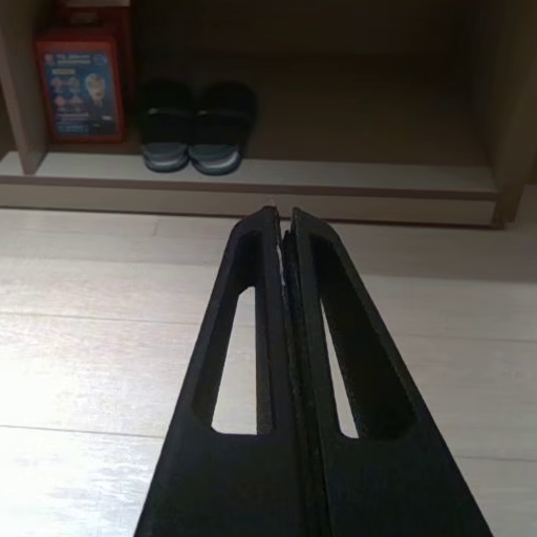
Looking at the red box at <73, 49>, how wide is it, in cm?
13.8 centimetres.
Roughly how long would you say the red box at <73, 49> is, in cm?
19.7 centimetres.
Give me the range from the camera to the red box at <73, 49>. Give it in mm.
1130 millimetres.
